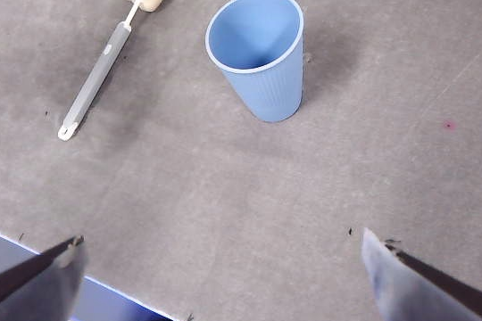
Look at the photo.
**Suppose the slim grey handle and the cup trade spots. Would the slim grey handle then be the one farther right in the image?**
Yes.

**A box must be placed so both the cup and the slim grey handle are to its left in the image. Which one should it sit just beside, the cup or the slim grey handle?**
The cup.

